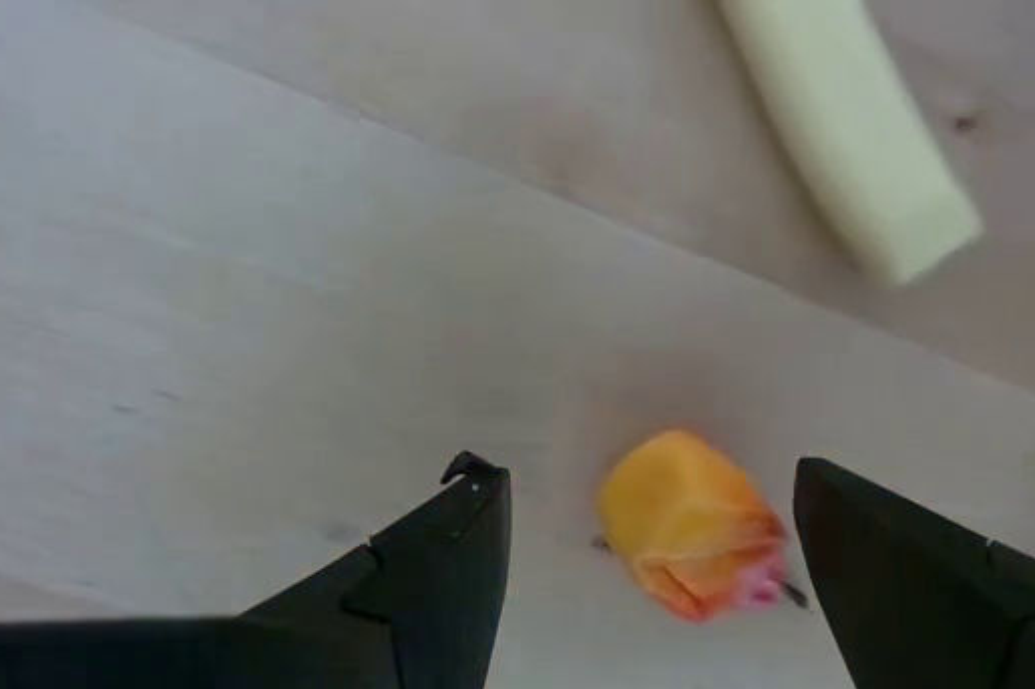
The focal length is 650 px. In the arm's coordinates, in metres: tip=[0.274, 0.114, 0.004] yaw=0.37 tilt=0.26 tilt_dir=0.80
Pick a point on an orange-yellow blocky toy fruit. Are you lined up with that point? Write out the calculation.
Orange-yellow blocky toy fruit: pixel (694, 531)
Spot straight below the gripper: (650, 481)
Gap right in the image ≈ 0.003 m
Gap up in the image ≈ -0.002 m
Image right, in the arm's axes = (cos(yaw), sin(yaw)) = (cos(0.37), sin(0.37)) = (0.932, 0.362)
Image up, in the arm's axes = (-sin(yaw), cos(yaw)) = (-0.362, 0.932)
Move = gap right × image right + gap up × image up = 0.003 × (0.932, 0.362) + (-0.002) × (-0.362, 0.932) = (0.004, -0.001) m
Goal = tip + move = (0.274, 0.114) + (0.004, -0.001) = (0.278, 0.113) m
Length of the move = √(0.004² + (-0.001)²) = 0.004 m
Lined up (within 0.02 m)? 0.004 < 0.02, so yes
